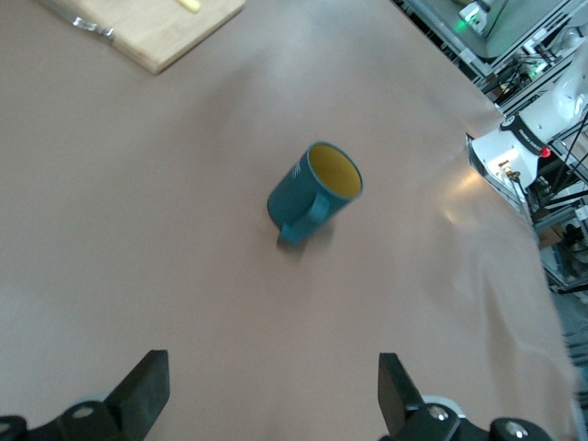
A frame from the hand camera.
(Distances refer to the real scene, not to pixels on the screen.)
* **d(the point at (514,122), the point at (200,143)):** 34.1 inches
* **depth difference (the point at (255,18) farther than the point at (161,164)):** 12.2 inches
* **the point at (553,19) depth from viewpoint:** 70.4 inches
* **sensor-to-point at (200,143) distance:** 17.5 inches
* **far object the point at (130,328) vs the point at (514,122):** the point at (514,122)
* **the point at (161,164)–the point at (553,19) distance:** 87.8 inches
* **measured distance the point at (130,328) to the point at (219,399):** 3.8 inches
